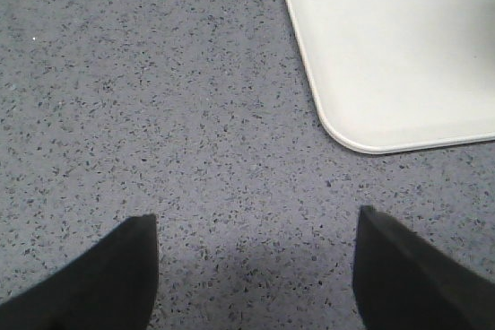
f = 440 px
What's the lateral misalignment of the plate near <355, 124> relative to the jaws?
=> Close to 68 millimeters to the right.
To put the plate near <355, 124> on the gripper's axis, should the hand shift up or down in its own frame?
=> It's down.
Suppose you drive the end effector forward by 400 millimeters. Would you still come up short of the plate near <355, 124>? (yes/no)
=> No
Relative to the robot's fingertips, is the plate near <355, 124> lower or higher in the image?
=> In the image, the plate near <355, 124> appears higher than the robot's fingertips.
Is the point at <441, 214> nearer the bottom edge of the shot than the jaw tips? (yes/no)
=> No.
